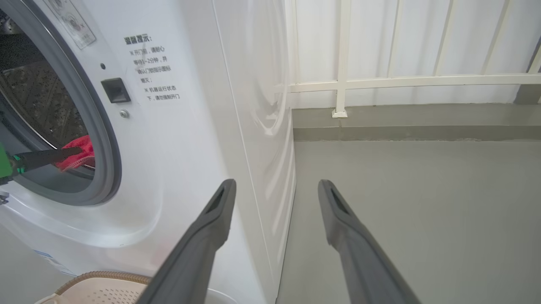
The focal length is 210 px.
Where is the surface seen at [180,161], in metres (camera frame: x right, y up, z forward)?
(-0.086, 0.008, 0.197)

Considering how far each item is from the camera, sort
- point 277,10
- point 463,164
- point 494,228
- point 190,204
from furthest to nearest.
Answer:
point 463,164 > point 494,228 > point 277,10 > point 190,204

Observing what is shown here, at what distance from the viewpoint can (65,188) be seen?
33.0 centimetres

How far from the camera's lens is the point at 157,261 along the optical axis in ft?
1.097

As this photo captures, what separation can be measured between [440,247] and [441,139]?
0.618m

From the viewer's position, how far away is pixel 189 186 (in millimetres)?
215

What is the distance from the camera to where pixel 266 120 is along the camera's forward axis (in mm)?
331

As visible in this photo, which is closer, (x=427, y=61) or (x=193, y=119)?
(x=193, y=119)

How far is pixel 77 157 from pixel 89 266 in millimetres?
266

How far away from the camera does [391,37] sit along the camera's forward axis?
2.882 feet

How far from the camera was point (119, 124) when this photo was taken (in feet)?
0.699

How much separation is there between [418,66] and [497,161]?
1.676 ft

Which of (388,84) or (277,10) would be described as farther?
(388,84)

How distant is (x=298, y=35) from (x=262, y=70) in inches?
32.53

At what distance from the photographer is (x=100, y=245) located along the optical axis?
34.5 centimetres

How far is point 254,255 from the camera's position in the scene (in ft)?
0.934

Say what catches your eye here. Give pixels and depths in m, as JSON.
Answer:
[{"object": "white railing", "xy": [401, 80], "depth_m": 0.934}]

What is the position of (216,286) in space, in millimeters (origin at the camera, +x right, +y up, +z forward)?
(-91, -197, 346)
